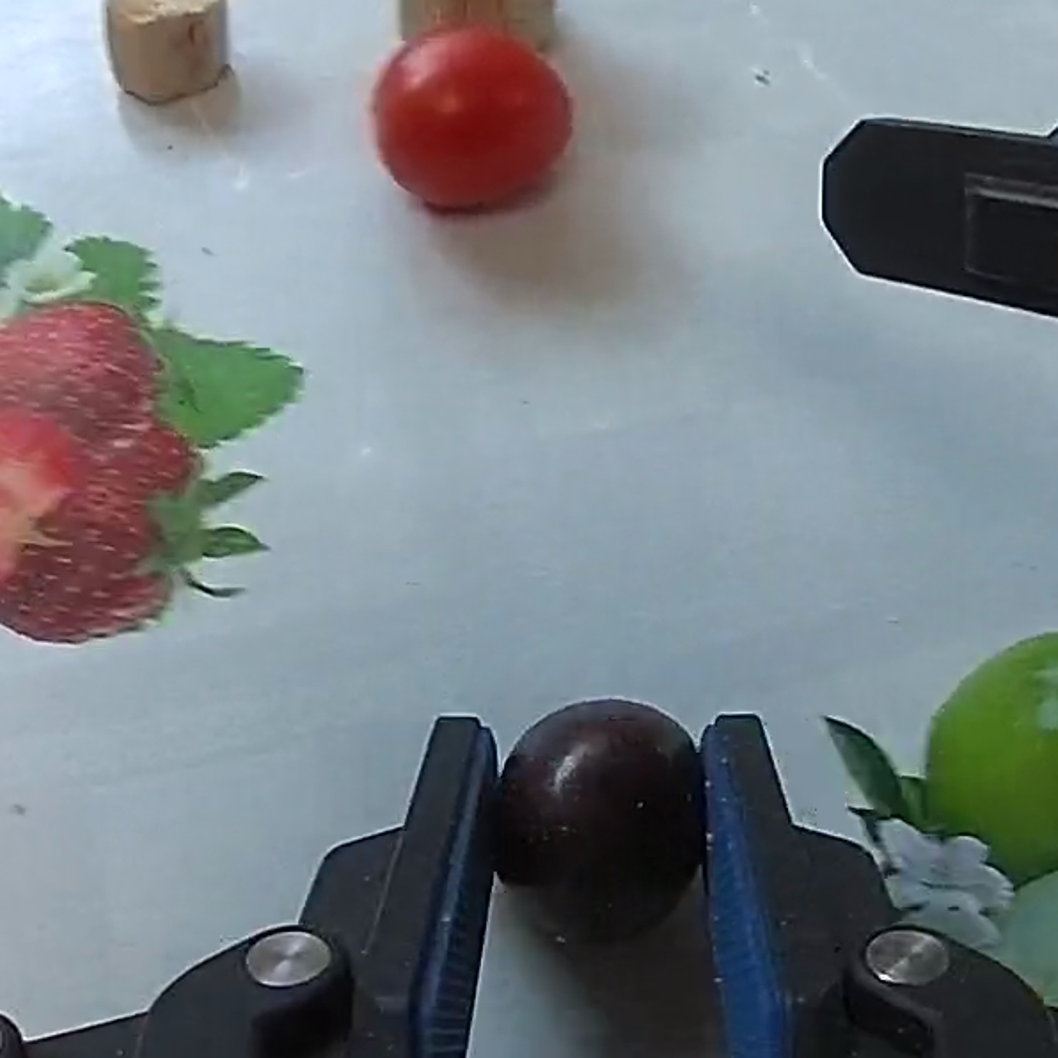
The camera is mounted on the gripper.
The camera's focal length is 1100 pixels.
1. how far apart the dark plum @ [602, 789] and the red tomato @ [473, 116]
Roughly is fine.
~109 millimeters
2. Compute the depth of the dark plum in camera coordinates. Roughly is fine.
~111 millimeters
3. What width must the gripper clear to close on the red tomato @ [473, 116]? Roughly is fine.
~33 millimeters
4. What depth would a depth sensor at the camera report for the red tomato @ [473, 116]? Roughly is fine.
~170 millimeters
